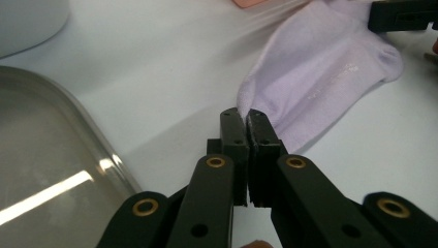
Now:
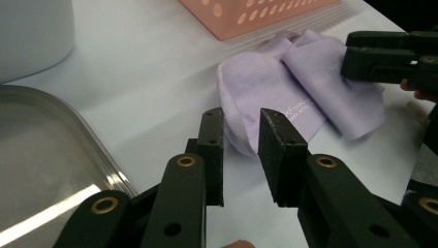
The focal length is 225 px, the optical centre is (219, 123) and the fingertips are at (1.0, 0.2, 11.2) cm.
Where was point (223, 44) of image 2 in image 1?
[244, 14]
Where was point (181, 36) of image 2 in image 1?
[196, 4]
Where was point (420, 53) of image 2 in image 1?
out of view
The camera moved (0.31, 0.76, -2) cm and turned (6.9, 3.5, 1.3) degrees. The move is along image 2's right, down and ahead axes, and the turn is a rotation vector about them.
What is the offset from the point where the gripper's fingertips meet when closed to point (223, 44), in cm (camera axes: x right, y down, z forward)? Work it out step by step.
In image 1: (244, 14)
Lens distortion: small
With the camera's turn undone = (244, 14) rotated by (-6.9, -3.5, -1.3) degrees = (227, 46)
Disparity in x = 227 - 223 = 4 px, too small to triangulate
Depth by eye ≈ 18.8 cm
Right of the camera = (x - centre x) * depth / focal length = (223 - 219) * 18.8 / 225 = 0.3 cm
Down from the camera = (y - centre y) * depth / focal length = (44 - 123) * 18.8 / 225 = -6.6 cm
From the fingertips = (right, down, depth) - fingertips = (0.3, -6.6, 18.8) - (1.0, 0.2, 11.2) = (-0.7, -6.8, 7.6) cm
If I closed now, would that point be between the fingertips? no
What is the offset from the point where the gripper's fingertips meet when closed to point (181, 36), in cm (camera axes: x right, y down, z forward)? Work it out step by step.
In image 1: (196, 4)
Lens distortion: small
With the camera's turn undone = (196, 4) rotated by (-6.9, -3.5, -1.3) degrees = (181, 37)
Disparity in y = 37 - 36 = 1 px, too small to triangulate
Depth by eye ≈ 17.6 cm
Right of the camera = (x - centre x) * depth / focal length = (181 - 219) * 17.6 / 225 = -3.0 cm
Down from the camera = (y - centre y) * depth / focal length = (36 - 123) * 17.6 / 225 = -6.8 cm
From the fingertips = (right, down, depth) - fingertips = (-3.0, -6.8, 17.6) - (1.0, 0.2, 11.2) = (-4.0, -7.0, 6.4) cm
If I closed now, would that point be between the fingertips? no
